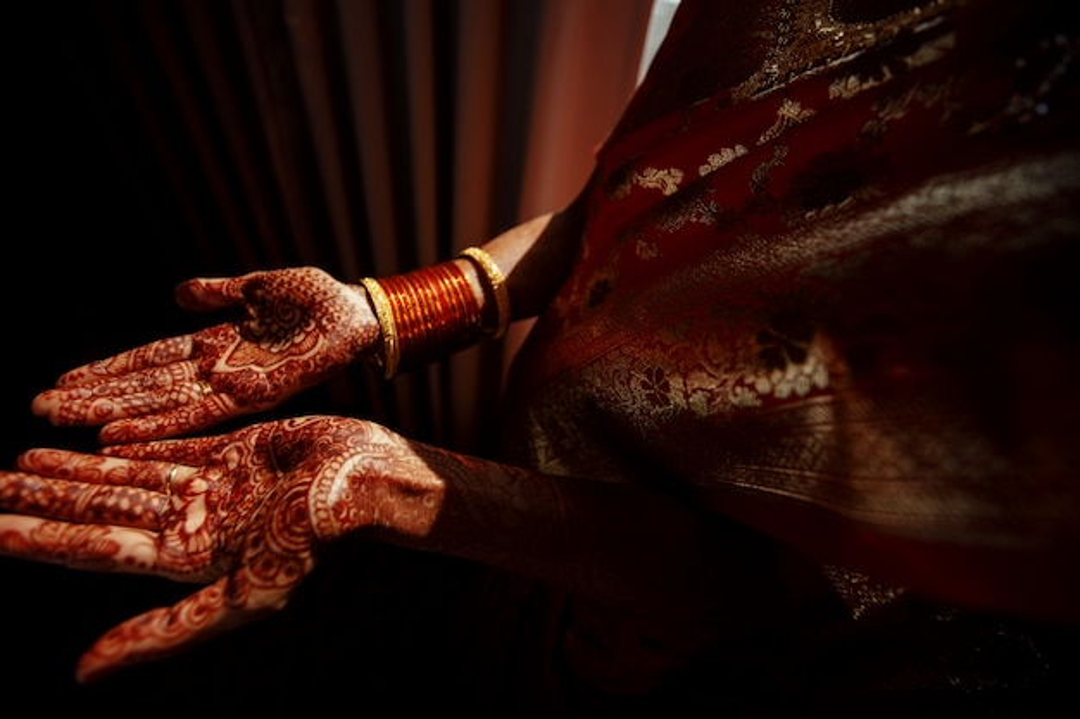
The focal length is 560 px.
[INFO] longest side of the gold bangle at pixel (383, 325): 6.3 cm
